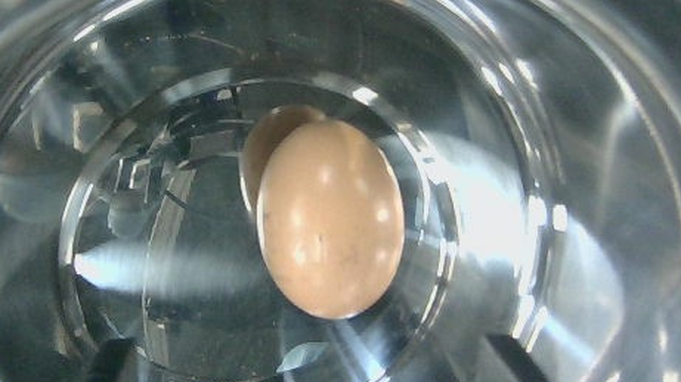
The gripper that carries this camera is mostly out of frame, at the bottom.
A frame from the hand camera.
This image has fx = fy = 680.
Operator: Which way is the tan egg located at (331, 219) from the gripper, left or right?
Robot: right
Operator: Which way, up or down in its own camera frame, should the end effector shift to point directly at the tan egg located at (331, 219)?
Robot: up
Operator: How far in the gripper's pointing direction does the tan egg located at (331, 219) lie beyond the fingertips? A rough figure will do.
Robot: 0.04 metres
